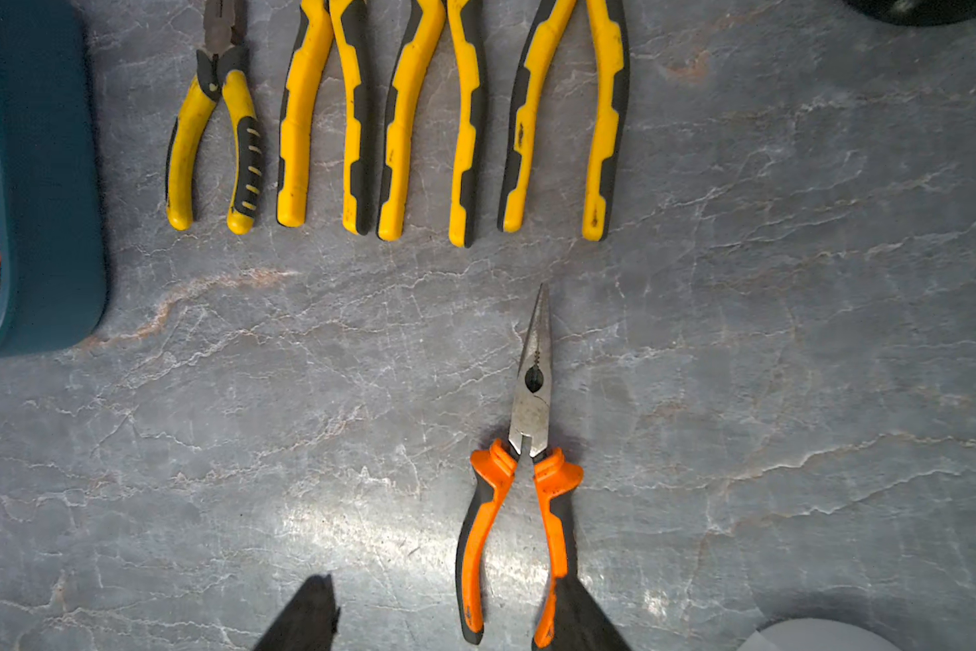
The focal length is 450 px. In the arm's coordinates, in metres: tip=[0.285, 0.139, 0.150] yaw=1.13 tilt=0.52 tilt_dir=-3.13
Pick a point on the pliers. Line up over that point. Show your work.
Pliers: at (559, 476)
Where the gripper would land: (499, 466)
Gap right in the picture ≈ 0.028 m
Gap up in the picture ≈ -0.002 m
Picture right, in the arm's axes = (cos(yaw), sin(yaw)) = (cos(1.13), sin(1.13)) = (0.427, 0.904)
Picture up, in the arm's axes = (-sin(yaw), cos(yaw)) = (-0.904, 0.427)
Move = gap right * picture right + gap up * picture up = 0.028 * (0.427, 0.904) + (-0.002) * (-0.904, 0.427) = (0.014, 0.024) m
New position = tip + move = (0.285, 0.139) + (0.014, 0.024) = (0.299, 0.163) m
Length of the move = sqrt(0.014^2 + 0.024^2) = 0.028 m
Already lined up (within 0.02 m)? 0.028 >= 0.02, so no
